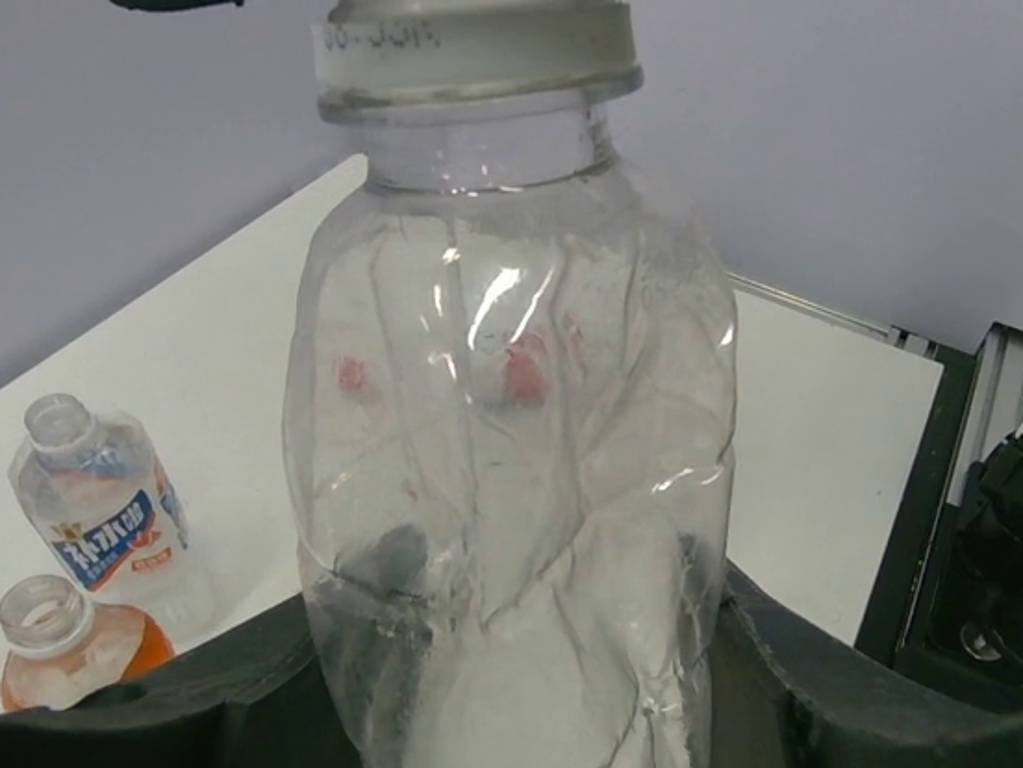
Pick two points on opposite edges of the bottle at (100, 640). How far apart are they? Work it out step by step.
Real size ≈ 6.4 cm
Opposite edges: (10, 643), (168, 639)
Size in pixels = √((168 - 10)² + (643 - 639)²) = 158 px
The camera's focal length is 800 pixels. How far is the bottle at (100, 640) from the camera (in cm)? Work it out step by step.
Depth = focal length · real size / size in pixels = 800 · 6.4 / 158 = 32.4 cm
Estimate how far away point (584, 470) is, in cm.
7.9
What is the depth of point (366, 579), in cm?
7.7
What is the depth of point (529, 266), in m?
0.071
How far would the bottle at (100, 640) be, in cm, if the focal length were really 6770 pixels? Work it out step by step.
Depth = focal length · real size / size in pixels = 6770 · 6.4 / 158 = 274.2 cm
